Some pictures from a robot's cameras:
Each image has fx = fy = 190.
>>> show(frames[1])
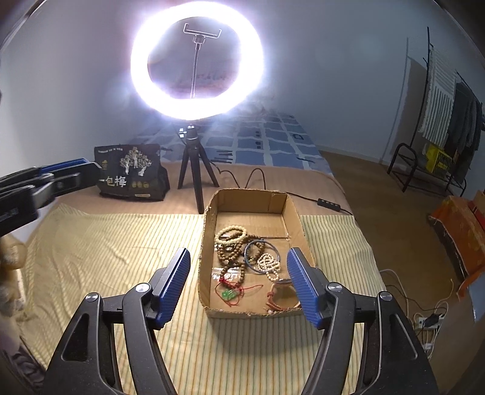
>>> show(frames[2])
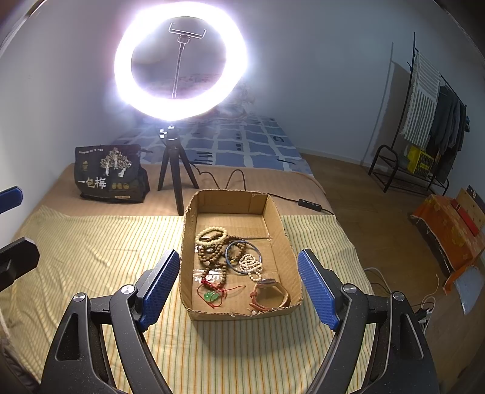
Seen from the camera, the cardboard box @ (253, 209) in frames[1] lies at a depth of 43.1 cm.
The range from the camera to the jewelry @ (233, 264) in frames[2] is 32.7 cm.
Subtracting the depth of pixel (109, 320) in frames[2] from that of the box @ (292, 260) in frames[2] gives 23.4 cm.
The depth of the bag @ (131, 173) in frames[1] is 43.0 cm.
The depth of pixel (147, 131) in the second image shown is 93.5 cm.
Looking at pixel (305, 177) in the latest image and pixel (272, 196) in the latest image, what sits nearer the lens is pixel (272, 196) in the latest image.
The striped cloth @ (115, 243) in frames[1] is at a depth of 34.6 cm.
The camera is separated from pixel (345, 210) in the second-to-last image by 46.5 cm.
